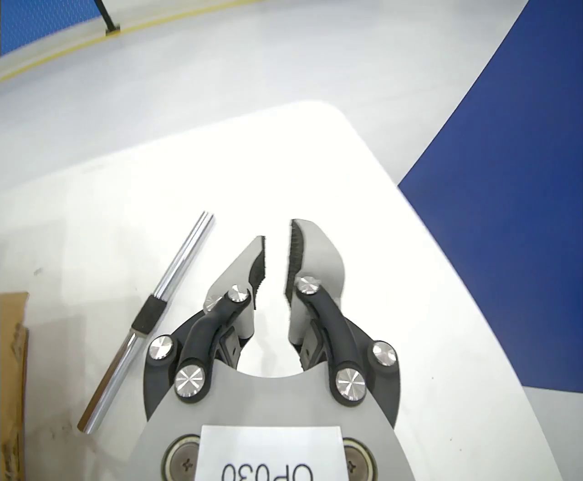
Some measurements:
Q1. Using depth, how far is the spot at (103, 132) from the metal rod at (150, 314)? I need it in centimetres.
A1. The distance from the spot at (103, 132) to the metal rod at (150, 314) is 150.4 centimetres.

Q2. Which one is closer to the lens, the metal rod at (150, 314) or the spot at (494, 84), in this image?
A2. Of the metal rod at (150, 314) and the spot at (494, 84), the one in front from the camera's view is the metal rod at (150, 314).

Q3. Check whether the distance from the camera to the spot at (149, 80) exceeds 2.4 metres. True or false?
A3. False

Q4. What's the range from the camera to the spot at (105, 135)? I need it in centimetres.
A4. Seen from the camera, the spot at (105, 135) lies at a depth of 122.1 centimetres.

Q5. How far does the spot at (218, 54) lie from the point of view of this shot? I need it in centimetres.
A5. The estimated depth of the spot at (218, 54) from the camera is 152.9 centimetres.

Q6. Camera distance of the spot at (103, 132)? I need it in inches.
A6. The camera sees the spot at (103, 132) at a depth of 48.4 inches.

